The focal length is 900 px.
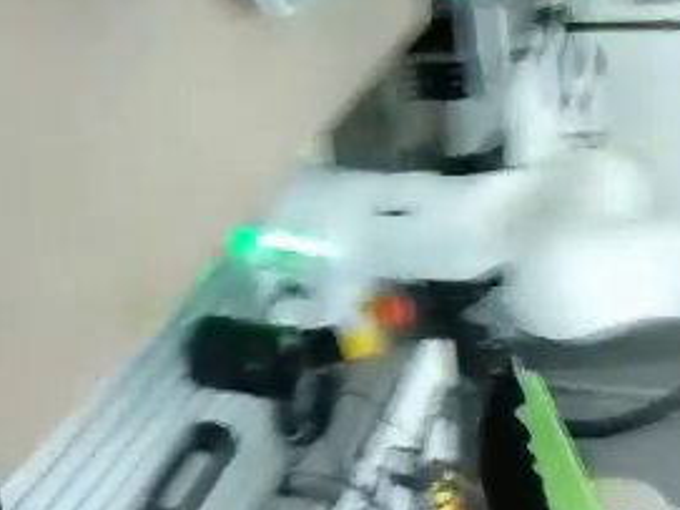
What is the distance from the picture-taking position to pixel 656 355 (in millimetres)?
4154

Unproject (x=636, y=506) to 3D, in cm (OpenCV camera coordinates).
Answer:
(3.8, 3.2, 10.8)

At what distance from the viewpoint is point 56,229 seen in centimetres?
48.8

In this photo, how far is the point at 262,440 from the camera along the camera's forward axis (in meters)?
1.056

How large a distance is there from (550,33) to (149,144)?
7.152 ft

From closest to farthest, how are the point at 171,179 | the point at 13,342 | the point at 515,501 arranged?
the point at 515,501
the point at 13,342
the point at 171,179

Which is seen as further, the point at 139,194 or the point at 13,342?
the point at 139,194

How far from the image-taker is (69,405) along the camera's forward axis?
0.517m

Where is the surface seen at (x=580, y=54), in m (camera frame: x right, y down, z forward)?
(0.822, -0.657, 2.934)

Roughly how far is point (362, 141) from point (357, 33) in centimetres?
171.4

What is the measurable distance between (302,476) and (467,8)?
1.271 metres

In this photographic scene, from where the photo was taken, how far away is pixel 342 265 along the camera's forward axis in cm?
100.2

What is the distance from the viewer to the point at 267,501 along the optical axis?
3.503ft

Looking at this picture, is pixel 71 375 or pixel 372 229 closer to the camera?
pixel 71 375

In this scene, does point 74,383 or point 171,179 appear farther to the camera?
point 171,179

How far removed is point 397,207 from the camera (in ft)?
3.221

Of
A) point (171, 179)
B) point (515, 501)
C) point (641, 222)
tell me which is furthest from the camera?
point (641, 222)

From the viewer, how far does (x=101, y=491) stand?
77.6 cm

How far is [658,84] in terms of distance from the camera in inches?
147.57

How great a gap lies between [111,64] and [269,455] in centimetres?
66.4

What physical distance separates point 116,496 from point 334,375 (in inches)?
16.42

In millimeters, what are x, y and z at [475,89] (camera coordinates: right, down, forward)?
(336, -398, 2173)

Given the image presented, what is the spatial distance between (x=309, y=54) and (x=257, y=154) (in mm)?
126
